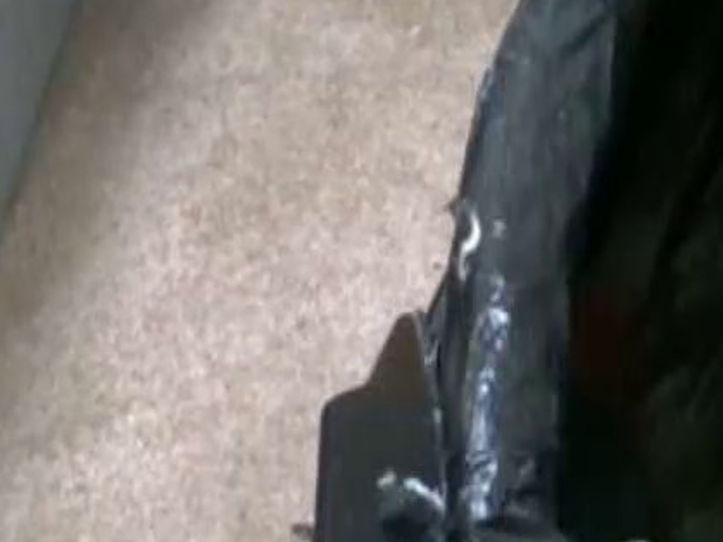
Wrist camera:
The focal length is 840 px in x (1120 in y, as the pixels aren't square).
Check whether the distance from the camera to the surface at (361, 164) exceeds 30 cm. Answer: yes
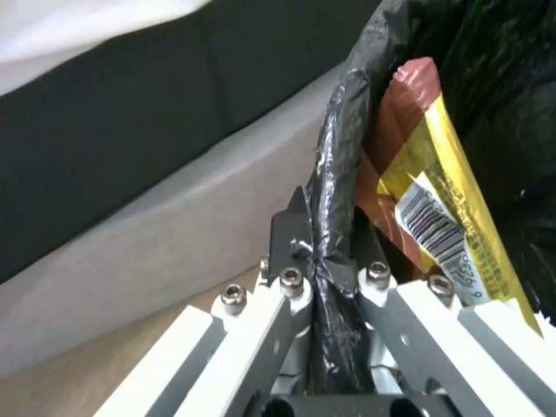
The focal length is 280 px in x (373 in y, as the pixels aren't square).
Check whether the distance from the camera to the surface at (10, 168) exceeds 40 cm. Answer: no
